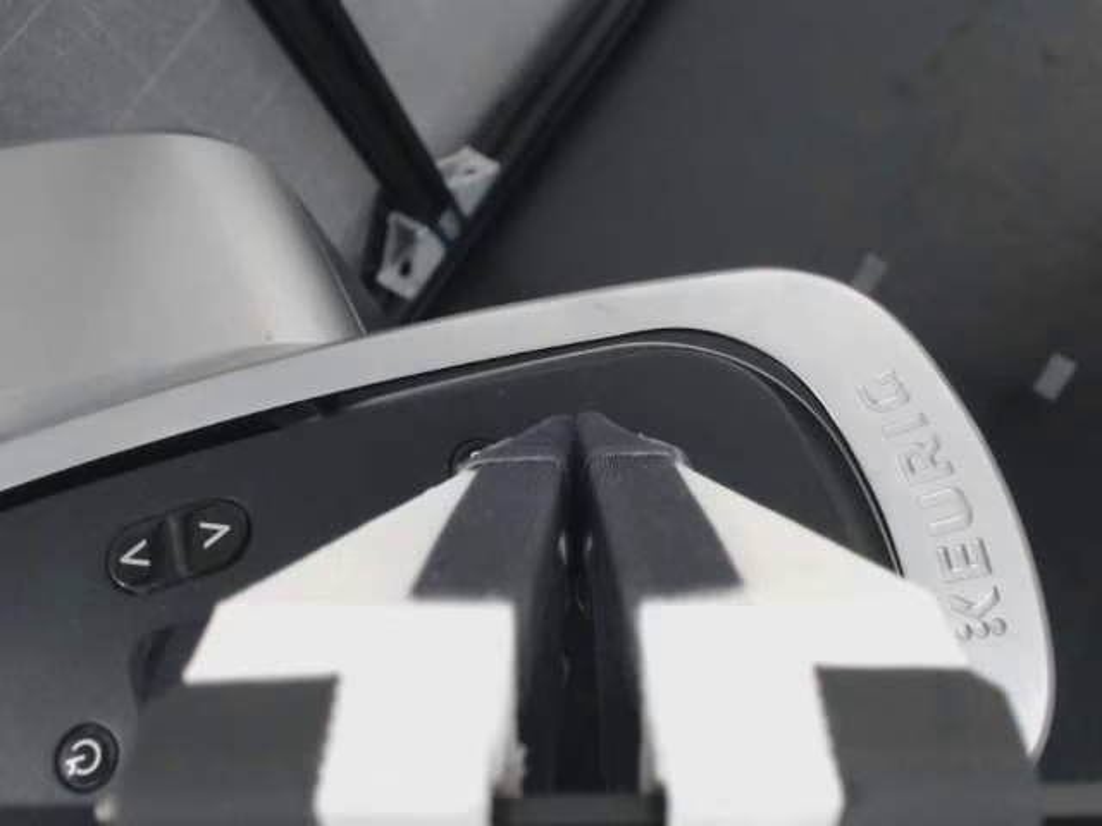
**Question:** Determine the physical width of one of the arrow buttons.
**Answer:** 0.011 meters

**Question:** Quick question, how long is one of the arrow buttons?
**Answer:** 0.022 meters

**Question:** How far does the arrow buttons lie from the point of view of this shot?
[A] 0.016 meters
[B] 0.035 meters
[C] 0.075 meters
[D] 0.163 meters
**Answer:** D

